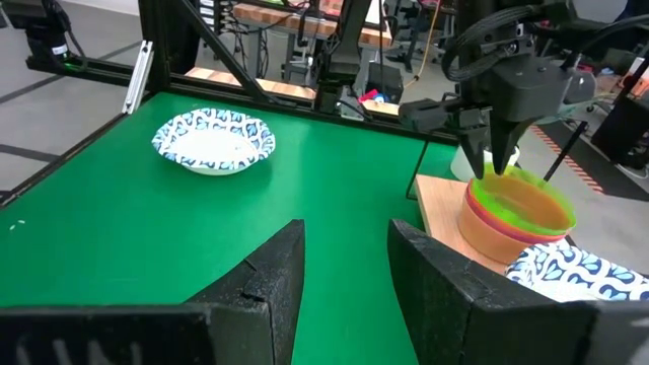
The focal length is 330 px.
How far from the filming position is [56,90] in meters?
2.523

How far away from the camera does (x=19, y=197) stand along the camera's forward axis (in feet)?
1.369

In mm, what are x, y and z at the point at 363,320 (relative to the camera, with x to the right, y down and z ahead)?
(44, 147, 353)

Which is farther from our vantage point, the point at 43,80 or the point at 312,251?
the point at 43,80

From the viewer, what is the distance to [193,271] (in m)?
0.370

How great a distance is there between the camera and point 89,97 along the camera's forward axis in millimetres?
2500

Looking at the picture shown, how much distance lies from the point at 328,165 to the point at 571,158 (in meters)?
2.909

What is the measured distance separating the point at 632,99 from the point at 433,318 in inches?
148.84

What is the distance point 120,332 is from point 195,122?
1.943 feet

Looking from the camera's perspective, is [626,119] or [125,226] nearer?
[125,226]

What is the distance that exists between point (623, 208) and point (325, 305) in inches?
106.85

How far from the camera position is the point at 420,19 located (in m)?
4.118

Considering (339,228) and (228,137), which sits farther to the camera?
(228,137)

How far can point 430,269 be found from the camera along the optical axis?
7.6cm

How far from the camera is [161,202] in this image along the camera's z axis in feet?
1.473

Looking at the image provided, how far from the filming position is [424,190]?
48.9cm

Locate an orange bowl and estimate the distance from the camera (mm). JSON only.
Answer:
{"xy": [491, 238], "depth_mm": 377}

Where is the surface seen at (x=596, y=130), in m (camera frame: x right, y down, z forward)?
(2.551, -0.498, 3.034)
